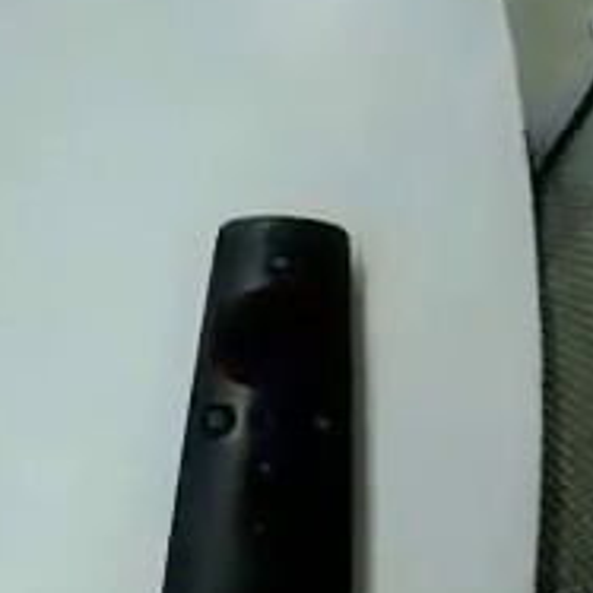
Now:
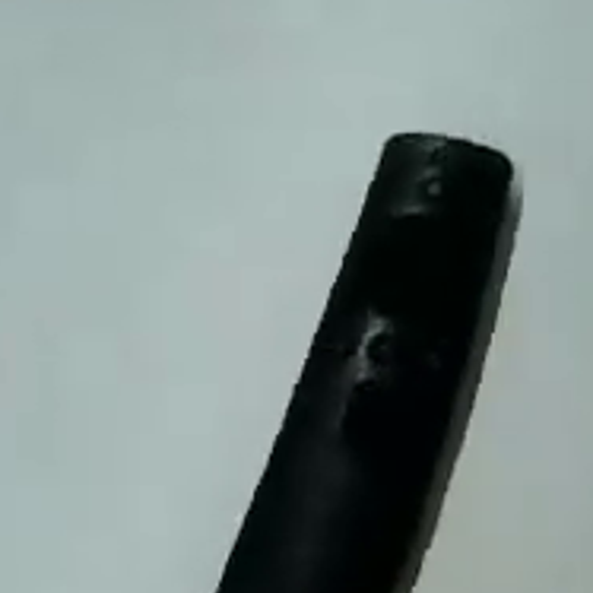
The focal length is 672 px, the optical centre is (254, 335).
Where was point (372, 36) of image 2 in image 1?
out of view
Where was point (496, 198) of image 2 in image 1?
moved
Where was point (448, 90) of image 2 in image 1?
out of view
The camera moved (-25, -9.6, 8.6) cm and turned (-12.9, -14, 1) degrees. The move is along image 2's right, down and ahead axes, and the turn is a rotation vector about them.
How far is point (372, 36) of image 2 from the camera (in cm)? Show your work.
In image 1: out of view, so can't triangulate
Estimated depth ≈ 22.8 cm
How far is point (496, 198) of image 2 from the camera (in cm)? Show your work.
In image 1: it moved, so can't triangulate
Estimated depth ≈ 17.5 cm
